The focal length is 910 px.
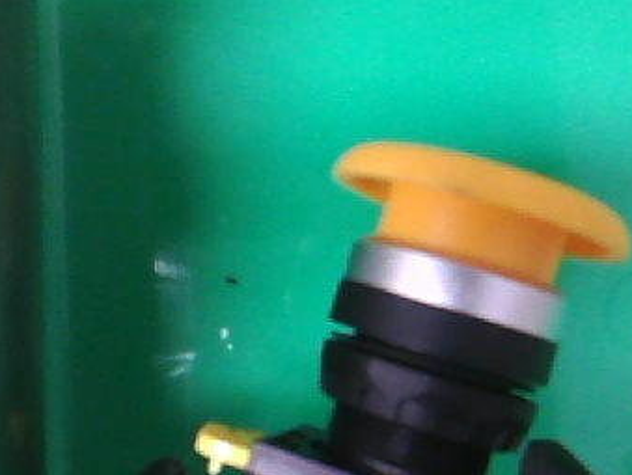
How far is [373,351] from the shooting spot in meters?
0.105

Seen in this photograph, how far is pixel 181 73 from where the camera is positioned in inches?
6.47

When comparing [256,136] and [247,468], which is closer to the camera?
[247,468]

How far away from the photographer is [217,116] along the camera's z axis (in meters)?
0.165

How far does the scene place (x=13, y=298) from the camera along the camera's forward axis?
0.391ft

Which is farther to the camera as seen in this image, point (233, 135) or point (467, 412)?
point (233, 135)

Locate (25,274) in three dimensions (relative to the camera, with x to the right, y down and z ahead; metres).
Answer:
(-0.038, 0.005, 0.121)

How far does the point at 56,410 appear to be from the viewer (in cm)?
16.0

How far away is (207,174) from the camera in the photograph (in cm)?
16.4

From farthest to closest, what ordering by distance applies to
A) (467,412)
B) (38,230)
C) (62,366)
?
1. (62,366)
2. (38,230)
3. (467,412)

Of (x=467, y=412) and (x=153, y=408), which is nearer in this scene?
(x=467, y=412)

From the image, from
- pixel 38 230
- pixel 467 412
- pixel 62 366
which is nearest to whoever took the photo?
pixel 467 412

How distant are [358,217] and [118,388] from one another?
52mm

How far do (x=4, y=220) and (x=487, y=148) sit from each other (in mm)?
87

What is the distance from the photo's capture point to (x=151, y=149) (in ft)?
0.536

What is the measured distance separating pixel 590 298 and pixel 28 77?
10.1cm

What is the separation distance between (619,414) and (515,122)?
0.186 ft

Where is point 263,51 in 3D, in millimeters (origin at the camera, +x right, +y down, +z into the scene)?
(-9, -33, 166)

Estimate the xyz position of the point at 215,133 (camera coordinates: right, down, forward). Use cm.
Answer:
(-1.8, -1.9, 16.5)

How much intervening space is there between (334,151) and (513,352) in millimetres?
72

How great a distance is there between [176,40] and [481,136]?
0.057 meters

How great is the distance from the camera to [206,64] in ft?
0.541

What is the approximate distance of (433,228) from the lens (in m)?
0.106
